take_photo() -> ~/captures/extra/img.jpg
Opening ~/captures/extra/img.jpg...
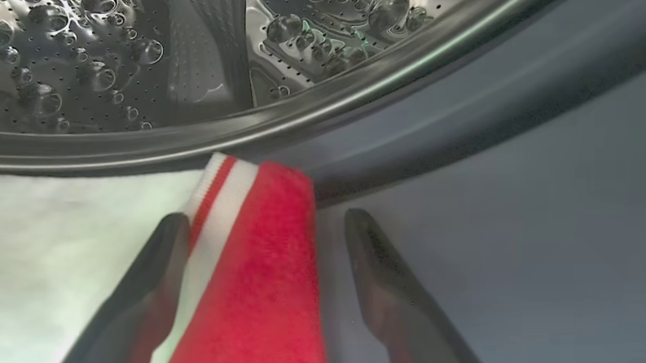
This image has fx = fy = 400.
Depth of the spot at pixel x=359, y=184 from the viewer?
About 125 millimeters
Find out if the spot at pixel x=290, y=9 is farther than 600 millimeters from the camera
No
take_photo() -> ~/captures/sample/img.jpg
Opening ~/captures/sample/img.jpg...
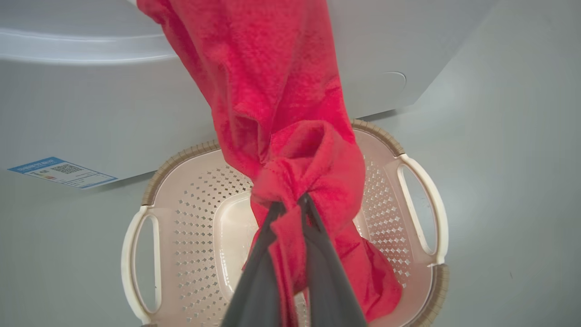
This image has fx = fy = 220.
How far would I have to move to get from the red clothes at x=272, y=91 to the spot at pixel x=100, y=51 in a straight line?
About 143 millimeters
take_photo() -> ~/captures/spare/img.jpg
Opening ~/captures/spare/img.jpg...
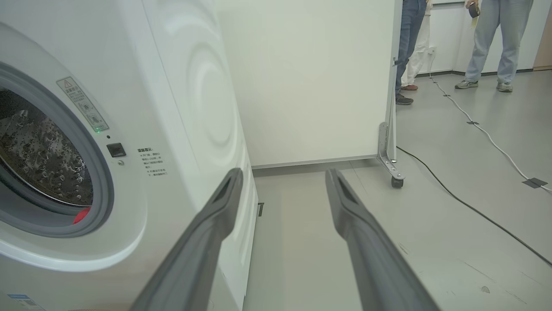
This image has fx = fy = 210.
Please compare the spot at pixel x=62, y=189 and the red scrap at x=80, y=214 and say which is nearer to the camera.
The red scrap at x=80, y=214
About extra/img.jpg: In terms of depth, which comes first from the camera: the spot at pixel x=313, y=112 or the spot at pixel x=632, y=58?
The spot at pixel x=632, y=58
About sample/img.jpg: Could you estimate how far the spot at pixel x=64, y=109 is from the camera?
About 187 millimeters
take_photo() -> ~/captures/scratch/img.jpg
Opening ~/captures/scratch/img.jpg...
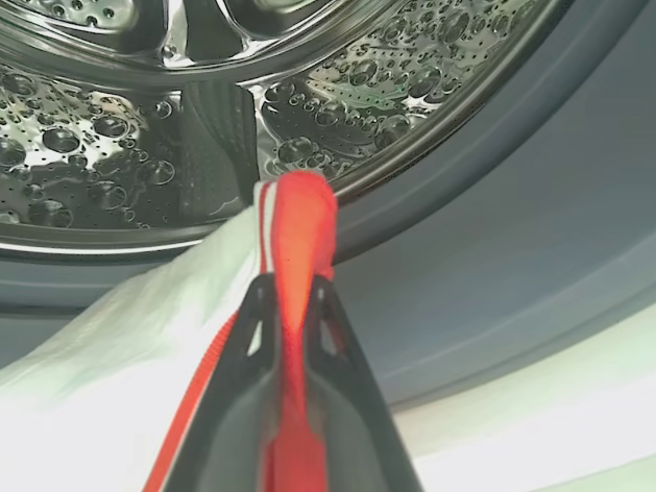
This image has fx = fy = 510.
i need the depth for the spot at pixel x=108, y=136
About 386 millimeters
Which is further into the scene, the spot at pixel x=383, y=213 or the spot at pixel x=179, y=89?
The spot at pixel x=179, y=89
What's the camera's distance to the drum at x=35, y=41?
About 399 millimeters
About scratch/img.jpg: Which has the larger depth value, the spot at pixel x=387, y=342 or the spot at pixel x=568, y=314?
The spot at pixel x=387, y=342
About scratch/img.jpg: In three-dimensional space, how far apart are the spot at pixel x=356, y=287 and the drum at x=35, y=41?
About 386 millimeters
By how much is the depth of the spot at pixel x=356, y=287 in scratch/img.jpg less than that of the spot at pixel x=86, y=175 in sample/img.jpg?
116 millimeters
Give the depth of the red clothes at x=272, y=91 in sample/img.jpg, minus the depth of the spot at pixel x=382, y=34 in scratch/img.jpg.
-262 millimeters
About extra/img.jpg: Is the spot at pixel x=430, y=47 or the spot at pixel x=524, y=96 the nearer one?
The spot at pixel x=524, y=96
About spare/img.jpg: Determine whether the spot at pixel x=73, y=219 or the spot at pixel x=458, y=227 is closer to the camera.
The spot at pixel x=73, y=219
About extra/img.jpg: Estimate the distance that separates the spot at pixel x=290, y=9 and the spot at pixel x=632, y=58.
About 240 millimeters
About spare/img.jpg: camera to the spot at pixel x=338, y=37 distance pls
About 763 millimeters
